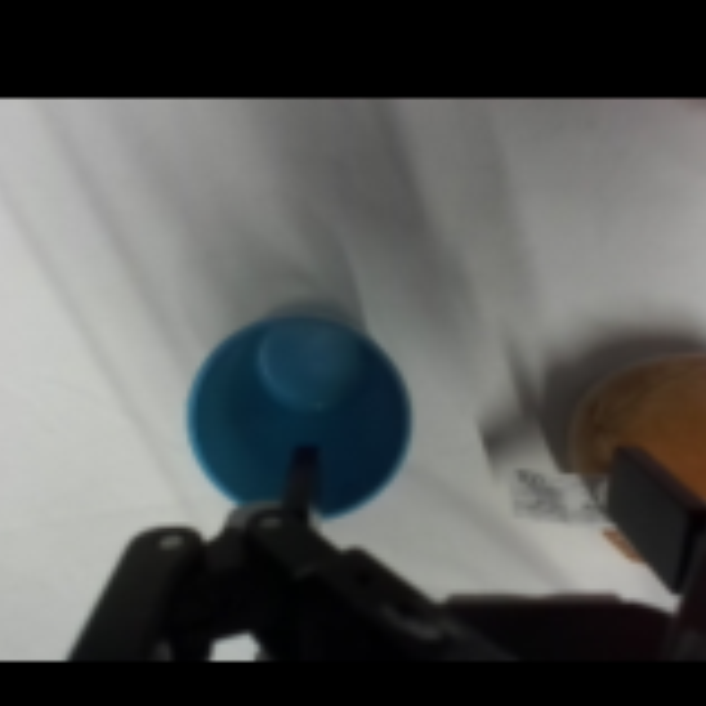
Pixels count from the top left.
1. Point <122, 279> nearer to the lens than point <650, 480>? Write 1 for yes and 0 for no.
0
2. I need the actual distance from point <583, 377> to the blue cup at pixel <297, 413>, not the on-screen one.
14.5 cm.
3. Along the viewing direction, how far away is the blue cup at pixel <297, 413>?
26.5 cm.
4. depth from camera for point <578, 234>
25.0 cm.
5. Please tell me the depth of point <583, 377> as seen from the camera.
26.9 cm.
6. Calculate the distance from point <239, 230> to point <650, 480>.
19.5 cm.
7. What depth does the camera see point <261, 408> at?
25.6 cm.
8. Point <239, 230> — depth?
25.1 cm.
